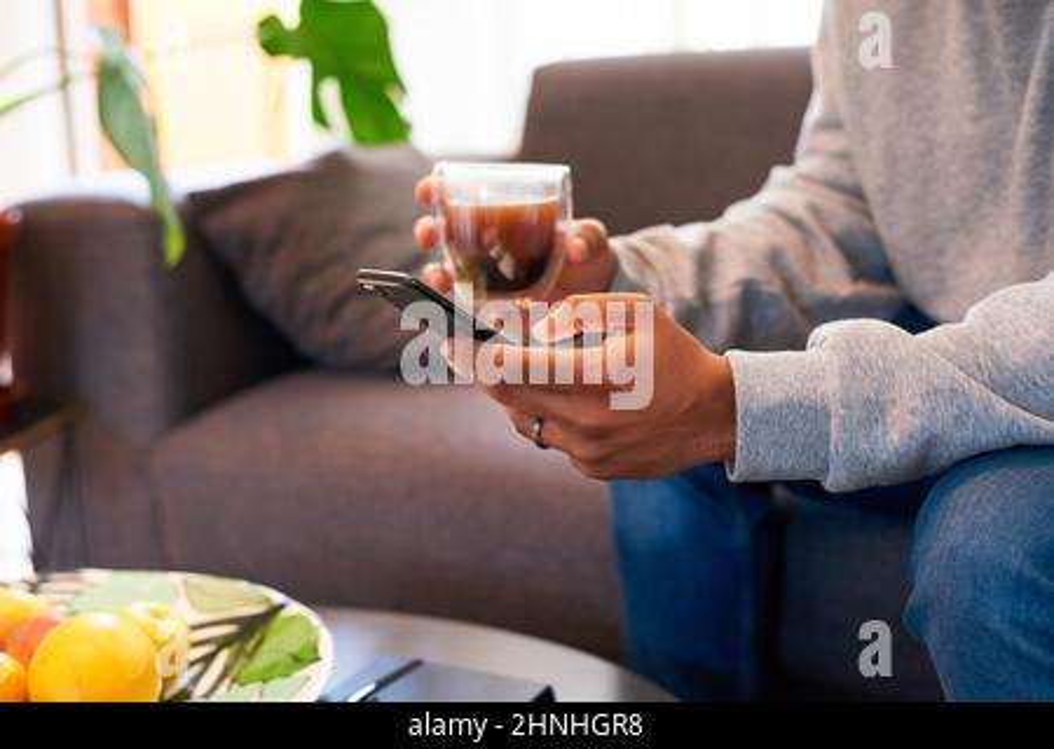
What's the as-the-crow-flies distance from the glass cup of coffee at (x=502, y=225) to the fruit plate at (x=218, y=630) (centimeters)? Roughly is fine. Approx. 36 cm.
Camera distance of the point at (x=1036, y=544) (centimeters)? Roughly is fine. Approx. 124 cm.
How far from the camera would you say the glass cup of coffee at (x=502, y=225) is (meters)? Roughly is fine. Approx. 1.45 m.
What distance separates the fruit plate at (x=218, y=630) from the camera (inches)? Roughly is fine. Approx. 57 in.
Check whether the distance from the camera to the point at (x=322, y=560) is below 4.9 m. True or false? True.
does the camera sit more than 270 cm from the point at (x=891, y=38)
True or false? False.
